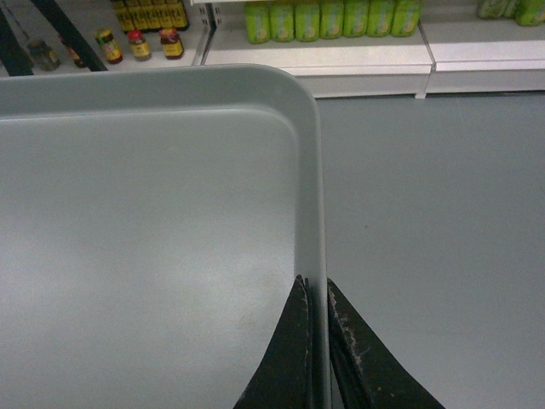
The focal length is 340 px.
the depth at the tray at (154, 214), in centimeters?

Roughly 12.6 cm.

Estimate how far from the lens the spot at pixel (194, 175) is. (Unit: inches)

Roughly 5.2 in.

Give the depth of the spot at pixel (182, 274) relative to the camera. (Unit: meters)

Roughly 0.112 m.

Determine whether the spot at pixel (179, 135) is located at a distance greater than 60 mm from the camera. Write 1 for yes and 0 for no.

1

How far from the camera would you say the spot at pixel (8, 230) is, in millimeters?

Roughly 123 mm.

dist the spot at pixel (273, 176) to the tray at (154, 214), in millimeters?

Roughly 46 mm.

